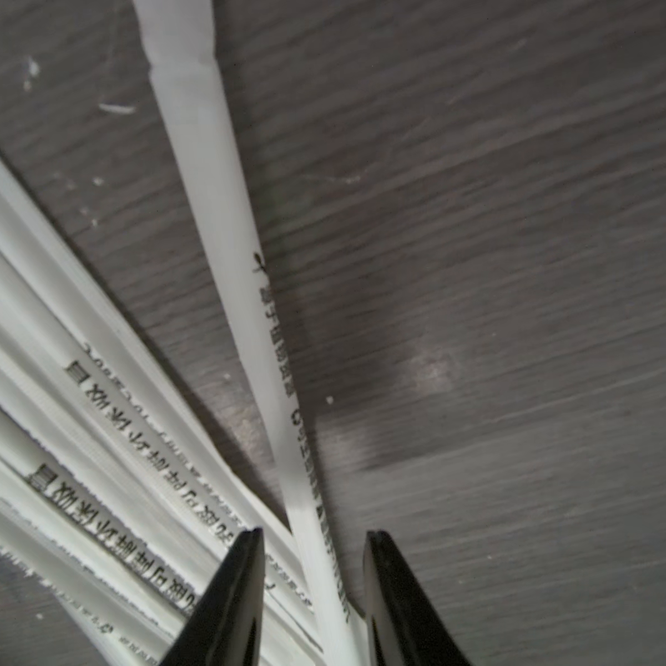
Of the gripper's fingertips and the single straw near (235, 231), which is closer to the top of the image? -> the single straw near (235, 231)
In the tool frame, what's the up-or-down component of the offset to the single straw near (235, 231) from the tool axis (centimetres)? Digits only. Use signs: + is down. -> -7.0
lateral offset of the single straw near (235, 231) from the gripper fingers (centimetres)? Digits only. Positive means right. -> -2.1
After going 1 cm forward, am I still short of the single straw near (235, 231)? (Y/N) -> Y
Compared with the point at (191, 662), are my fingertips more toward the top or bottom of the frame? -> top
